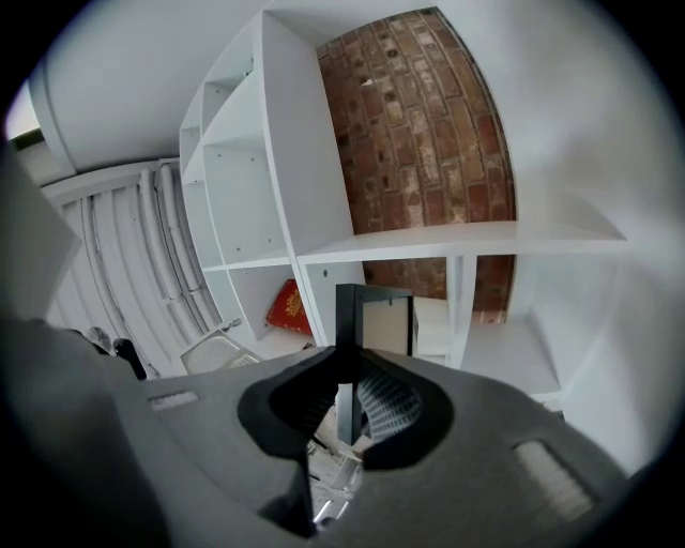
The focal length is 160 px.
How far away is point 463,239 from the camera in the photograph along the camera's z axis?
0.170 meters

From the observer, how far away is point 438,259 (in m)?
0.455

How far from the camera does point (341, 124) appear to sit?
0.432 meters

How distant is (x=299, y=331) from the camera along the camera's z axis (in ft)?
1.486

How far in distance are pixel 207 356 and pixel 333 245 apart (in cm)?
63.5

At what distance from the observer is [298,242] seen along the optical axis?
0.286m

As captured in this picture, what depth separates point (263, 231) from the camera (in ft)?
1.857

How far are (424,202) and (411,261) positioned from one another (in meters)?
0.184

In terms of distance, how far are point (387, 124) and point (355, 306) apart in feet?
1.806

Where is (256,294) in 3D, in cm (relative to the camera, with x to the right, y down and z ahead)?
(-32.0, 8.1, 53.8)

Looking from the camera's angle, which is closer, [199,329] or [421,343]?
[421,343]

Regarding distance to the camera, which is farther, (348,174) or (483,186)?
(348,174)

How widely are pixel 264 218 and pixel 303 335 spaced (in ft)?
1.489

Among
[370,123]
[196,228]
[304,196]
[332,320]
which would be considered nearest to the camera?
[304,196]

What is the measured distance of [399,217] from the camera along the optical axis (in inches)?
18.48

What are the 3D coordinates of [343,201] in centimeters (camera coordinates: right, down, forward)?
(-0.6, -20.0, 43.7)

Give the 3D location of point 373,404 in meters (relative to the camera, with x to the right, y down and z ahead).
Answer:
(0.017, 0.082, 0.084)

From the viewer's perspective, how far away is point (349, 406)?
10.1 centimetres

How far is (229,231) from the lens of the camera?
17.86 inches

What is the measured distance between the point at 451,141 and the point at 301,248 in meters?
0.485

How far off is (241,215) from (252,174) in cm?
17.0

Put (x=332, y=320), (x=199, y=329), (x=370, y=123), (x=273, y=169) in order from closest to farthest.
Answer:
(x=273, y=169) < (x=332, y=320) < (x=370, y=123) < (x=199, y=329)

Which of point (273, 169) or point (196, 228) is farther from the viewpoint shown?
point (196, 228)
